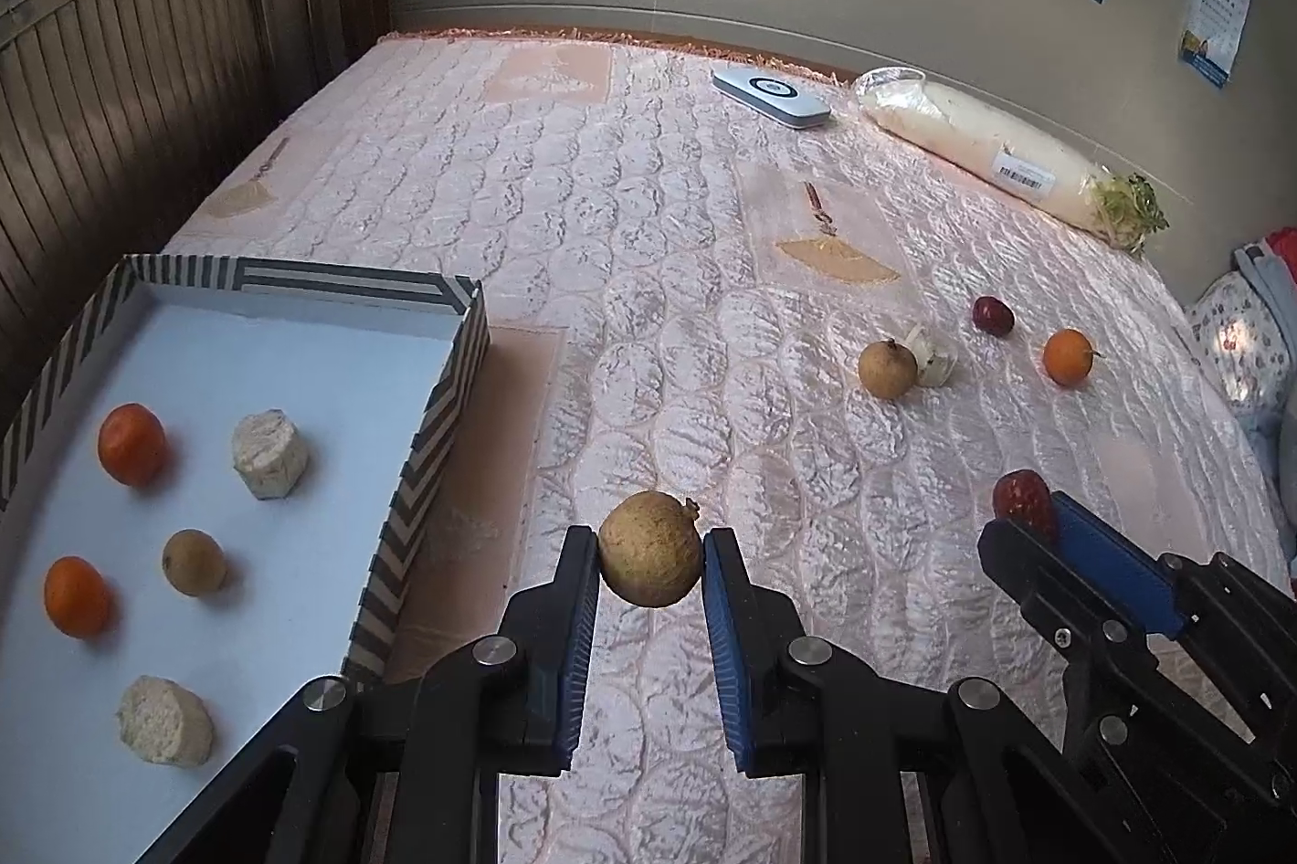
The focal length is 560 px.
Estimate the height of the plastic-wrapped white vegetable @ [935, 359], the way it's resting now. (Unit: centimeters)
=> 1.8
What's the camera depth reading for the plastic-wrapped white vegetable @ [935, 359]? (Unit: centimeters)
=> 24.1
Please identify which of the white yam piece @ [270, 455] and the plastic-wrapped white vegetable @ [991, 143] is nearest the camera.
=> white yam piece
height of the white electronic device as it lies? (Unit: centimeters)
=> 1.8
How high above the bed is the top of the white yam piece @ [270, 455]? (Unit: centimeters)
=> 2.0
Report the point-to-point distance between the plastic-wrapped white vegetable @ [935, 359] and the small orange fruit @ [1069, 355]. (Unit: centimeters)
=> 10.5
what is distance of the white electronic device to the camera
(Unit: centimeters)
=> 39.8
